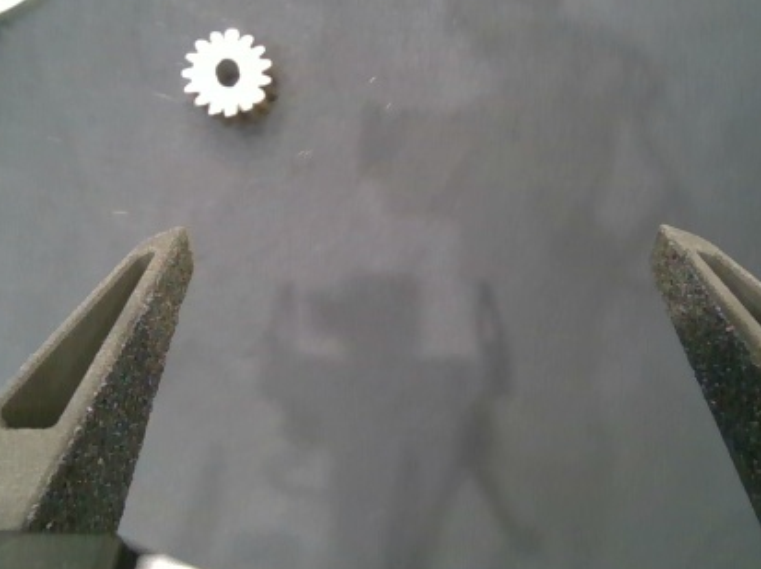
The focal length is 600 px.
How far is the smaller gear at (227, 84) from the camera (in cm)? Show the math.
Real size ≈ 4.2 cm
Opposite edges: (222, 32), (231, 116)
Size in pixels = √((231 − 222)² + (116 − 32)²) = 84 px
Depth = focal length × real size ÷ size in pixels = 600 × 4.2 ÷ 84 = 30.0 cm
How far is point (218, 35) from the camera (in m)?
0.294
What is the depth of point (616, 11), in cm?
31.7
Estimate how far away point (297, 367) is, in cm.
32.3
